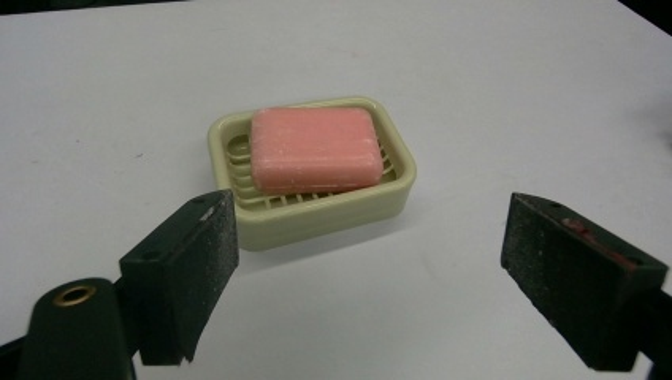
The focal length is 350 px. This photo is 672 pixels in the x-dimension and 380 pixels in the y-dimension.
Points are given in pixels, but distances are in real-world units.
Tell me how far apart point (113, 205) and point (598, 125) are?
0.402 metres

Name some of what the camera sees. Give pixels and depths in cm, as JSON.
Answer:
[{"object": "soap", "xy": [313, 148], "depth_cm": 20.1}]

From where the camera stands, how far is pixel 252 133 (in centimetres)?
20.4

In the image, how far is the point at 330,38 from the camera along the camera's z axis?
0.338m

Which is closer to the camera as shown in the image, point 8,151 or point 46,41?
point 8,151

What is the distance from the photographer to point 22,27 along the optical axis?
0.291 metres

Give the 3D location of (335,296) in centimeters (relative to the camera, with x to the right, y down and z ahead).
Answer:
(-0.1, 6.2, 19.9)

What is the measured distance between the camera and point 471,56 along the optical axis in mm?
352

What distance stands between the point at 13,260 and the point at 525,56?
1.502 feet

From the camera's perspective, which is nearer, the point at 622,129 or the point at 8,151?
the point at 8,151

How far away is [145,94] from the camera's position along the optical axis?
26.7 centimetres

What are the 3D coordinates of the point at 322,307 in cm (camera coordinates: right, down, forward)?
(-0.8, 6.7, 19.5)

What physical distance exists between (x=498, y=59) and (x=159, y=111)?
327 millimetres

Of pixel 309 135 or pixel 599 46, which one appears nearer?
pixel 309 135

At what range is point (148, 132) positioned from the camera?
24.7 cm

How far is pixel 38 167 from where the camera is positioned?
22.1 cm

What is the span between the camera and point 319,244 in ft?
0.709

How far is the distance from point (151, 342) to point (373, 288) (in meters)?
0.153
